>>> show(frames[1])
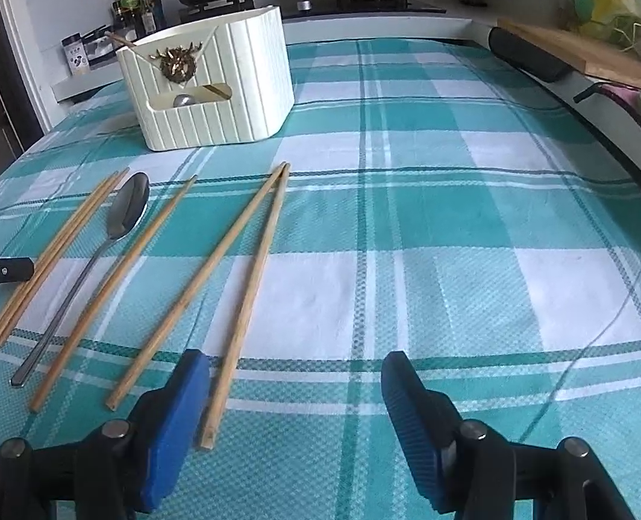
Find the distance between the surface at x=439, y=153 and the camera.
0.31 m.
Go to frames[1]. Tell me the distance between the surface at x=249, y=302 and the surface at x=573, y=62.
0.45 m.
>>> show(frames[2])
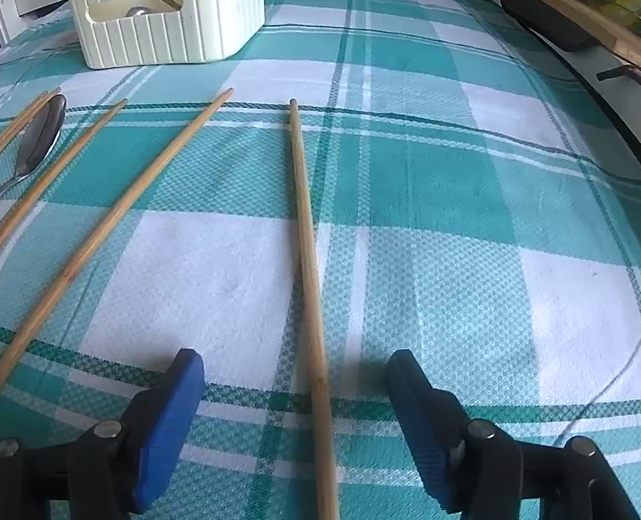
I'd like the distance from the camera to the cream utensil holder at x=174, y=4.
0.22 m.
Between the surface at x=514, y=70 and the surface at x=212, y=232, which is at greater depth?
The surface at x=514, y=70.
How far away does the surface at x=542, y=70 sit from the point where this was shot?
0.31 m.
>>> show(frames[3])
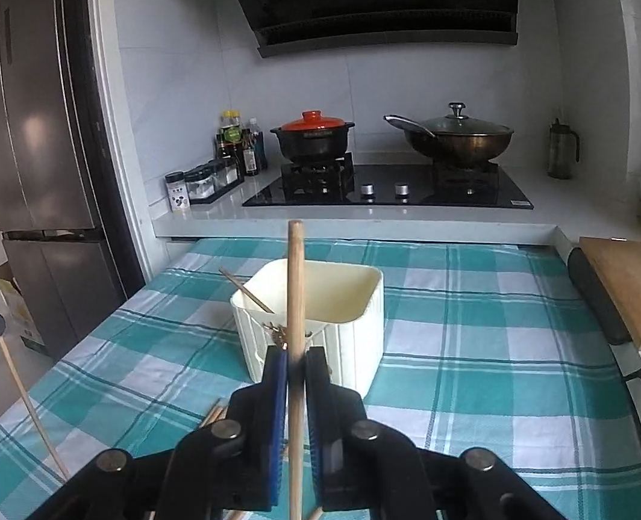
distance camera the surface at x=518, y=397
0.39 m.
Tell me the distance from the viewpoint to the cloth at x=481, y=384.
0.42 m.
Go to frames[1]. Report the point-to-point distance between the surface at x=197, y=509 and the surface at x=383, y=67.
0.58 m.
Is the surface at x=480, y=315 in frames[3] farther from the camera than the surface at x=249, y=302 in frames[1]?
Yes.
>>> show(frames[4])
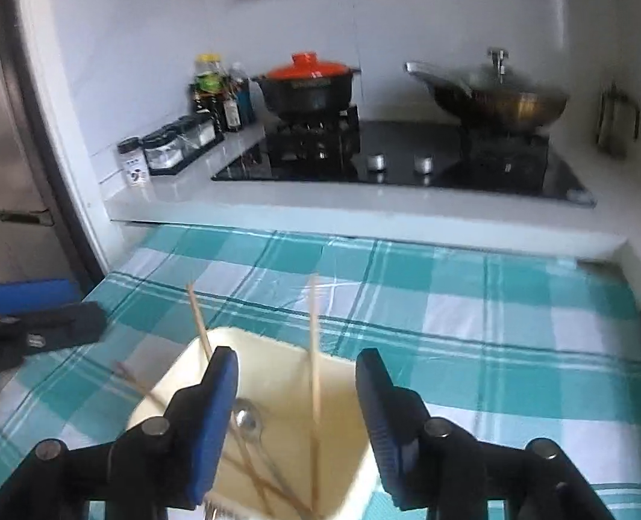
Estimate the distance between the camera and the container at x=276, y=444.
0.29 m.
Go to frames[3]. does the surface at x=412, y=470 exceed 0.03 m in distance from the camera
Yes.
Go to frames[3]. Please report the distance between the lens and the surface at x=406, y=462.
0.07 m.
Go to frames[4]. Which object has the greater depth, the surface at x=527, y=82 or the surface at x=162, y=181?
The surface at x=162, y=181.
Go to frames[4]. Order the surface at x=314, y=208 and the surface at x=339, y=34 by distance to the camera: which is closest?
The surface at x=314, y=208.
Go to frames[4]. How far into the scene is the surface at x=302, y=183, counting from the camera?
0.68 m.
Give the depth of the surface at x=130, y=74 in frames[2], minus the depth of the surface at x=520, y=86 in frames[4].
-0.32 m.
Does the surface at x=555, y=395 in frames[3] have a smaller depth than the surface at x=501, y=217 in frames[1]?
No.
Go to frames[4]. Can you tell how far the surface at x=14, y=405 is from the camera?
0.35 m.
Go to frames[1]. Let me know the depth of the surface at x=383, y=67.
0.52 m.
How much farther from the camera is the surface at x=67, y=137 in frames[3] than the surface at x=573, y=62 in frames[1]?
0.53 m.
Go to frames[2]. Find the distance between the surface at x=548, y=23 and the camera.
0.33 m.
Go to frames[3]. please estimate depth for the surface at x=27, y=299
1.35 m.
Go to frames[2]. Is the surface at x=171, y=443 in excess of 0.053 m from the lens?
Yes.
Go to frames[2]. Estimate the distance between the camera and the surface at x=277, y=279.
0.14 m.
